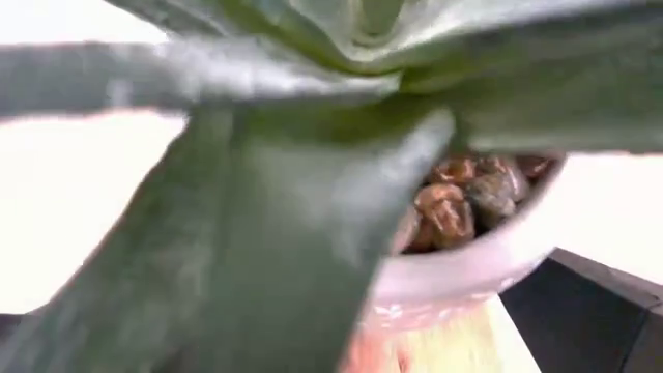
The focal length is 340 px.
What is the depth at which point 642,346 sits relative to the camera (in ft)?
0.190

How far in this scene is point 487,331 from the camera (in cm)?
11.4

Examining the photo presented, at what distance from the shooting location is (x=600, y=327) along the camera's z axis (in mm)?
65

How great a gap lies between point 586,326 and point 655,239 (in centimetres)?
9.5

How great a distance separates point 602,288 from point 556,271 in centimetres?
1.1

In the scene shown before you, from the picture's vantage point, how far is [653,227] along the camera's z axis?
0.130 meters

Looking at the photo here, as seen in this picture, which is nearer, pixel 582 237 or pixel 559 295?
pixel 559 295

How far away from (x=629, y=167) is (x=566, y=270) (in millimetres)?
103

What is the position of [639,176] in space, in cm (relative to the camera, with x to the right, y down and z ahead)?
(12.9, -0.4, 13.9)

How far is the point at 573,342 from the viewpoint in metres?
0.072

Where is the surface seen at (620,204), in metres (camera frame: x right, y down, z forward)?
(0.117, 0.008, 0.134)

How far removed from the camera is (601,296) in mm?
65

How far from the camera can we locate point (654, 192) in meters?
0.136

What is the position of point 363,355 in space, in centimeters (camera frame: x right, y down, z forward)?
(1.1, 5.6, 11.0)

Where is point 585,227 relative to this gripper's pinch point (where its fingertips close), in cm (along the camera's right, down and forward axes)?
(8.9, -0.2, 2.0)

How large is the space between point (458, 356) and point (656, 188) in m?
0.110

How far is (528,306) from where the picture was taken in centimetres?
8.5

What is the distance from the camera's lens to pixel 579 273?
0.237ft

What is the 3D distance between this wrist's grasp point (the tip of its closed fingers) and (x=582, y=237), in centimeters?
8.9

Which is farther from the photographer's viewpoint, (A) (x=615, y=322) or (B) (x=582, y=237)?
(B) (x=582, y=237)

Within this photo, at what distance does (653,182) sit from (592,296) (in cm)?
11.0

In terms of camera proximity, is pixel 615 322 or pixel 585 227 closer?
pixel 615 322
